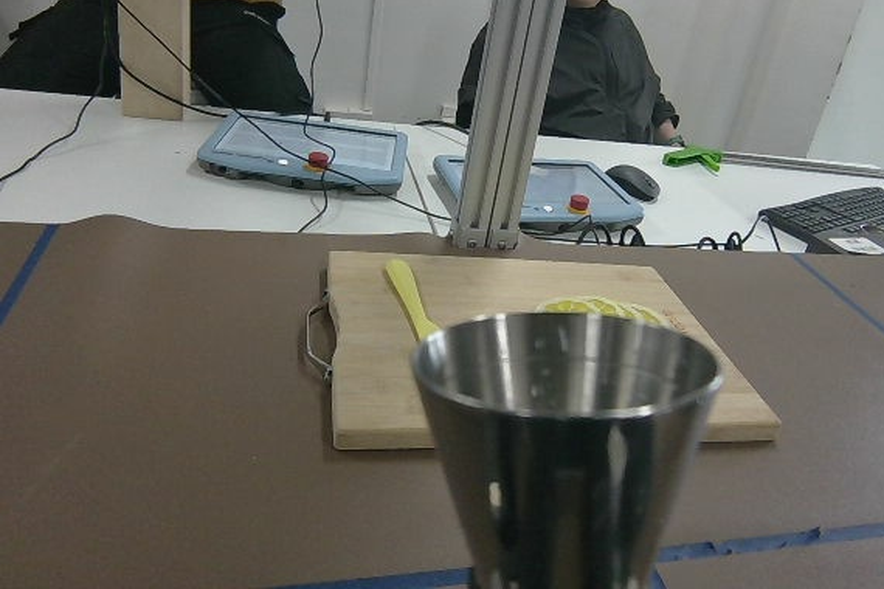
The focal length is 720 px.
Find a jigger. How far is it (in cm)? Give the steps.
Position in the image: (566, 417)
Edges: (438, 451), (694, 451)
Apparent span = 694 − 438 = 256 px
Physical span ≈ 4.8 cm
Depth = focal length × physical span ÷ apparent span = 720 × 4.8 ÷ 256 = 13.5 cm
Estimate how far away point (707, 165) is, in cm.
149.2
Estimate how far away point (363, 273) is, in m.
0.626
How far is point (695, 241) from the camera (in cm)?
113.3
